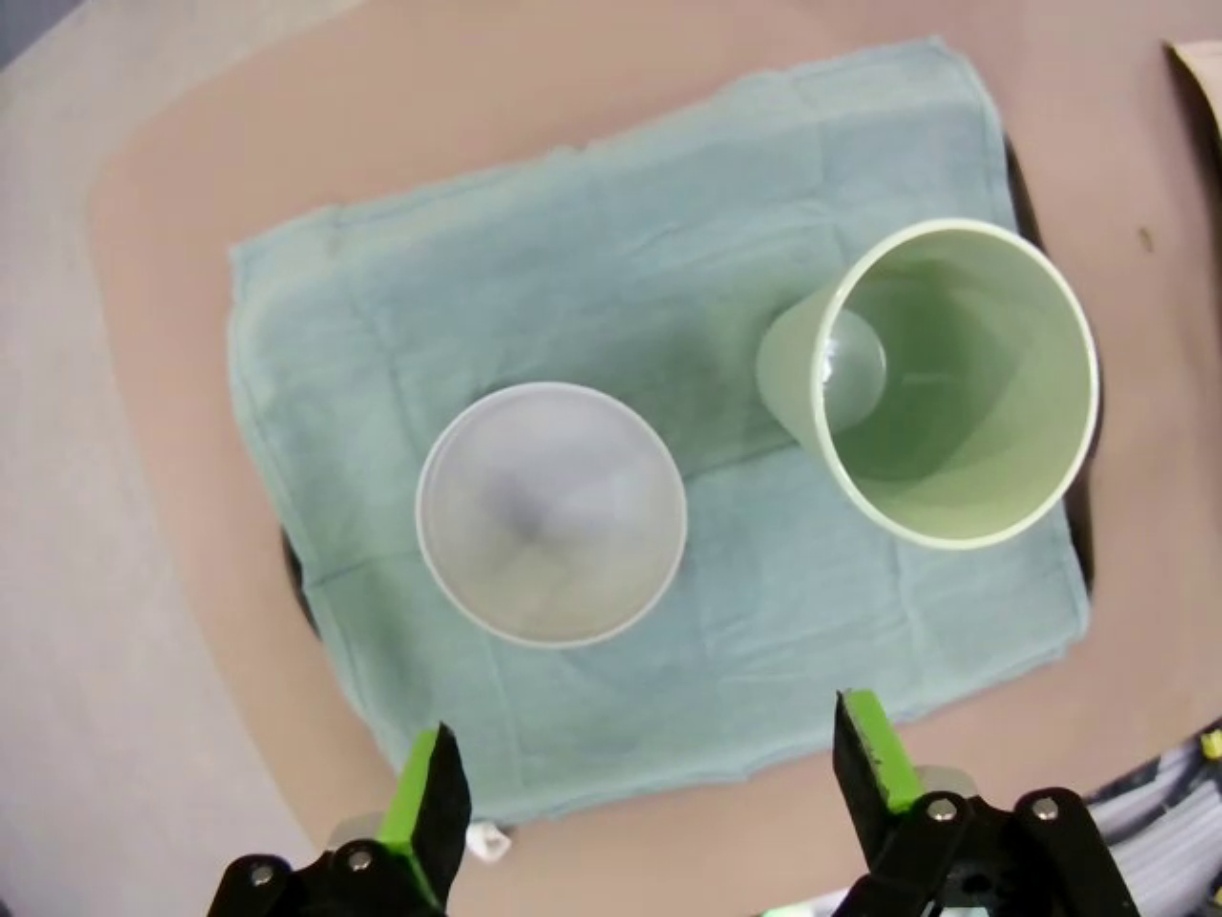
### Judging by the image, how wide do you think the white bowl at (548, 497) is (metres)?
I'd say 0.118 m.

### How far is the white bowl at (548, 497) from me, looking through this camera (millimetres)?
Roughly 319 mm from the viewpoint.

